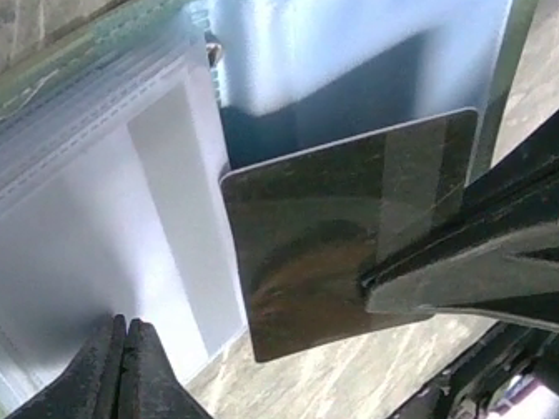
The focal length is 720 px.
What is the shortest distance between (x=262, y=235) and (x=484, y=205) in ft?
0.18

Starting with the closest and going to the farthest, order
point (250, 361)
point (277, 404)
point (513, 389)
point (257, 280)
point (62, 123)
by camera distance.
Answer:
point (62, 123) < point (257, 280) < point (250, 361) < point (277, 404) < point (513, 389)

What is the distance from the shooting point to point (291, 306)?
0.622ft

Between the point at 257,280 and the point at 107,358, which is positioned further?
the point at 257,280

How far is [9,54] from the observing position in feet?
0.37

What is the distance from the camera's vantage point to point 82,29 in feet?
0.39

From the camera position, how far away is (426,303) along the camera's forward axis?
195 millimetres

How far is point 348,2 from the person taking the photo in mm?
141

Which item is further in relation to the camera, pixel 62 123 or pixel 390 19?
pixel 390 19

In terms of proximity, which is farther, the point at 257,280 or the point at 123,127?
the point at 257,280

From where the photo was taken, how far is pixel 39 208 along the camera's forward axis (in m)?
0.12

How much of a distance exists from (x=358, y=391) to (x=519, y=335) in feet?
0.52

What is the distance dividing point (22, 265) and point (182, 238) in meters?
0.04

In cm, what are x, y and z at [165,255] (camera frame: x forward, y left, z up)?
(14.6, 2.4, -0.9)

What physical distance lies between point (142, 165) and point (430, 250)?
0.09 m

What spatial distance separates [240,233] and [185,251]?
1.5cm

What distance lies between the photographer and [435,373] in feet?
1.33

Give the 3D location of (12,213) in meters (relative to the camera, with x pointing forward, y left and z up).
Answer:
(0.111, 0.043, -0.001)

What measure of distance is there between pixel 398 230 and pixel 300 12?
0.07 m

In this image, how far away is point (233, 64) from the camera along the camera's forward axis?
0.14 m

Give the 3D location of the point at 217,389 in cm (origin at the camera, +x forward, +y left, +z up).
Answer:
(23.2, 2.1, -5.9)

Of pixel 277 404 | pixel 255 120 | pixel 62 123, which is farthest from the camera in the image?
pixel 277 404

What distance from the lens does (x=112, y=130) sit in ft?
0.39
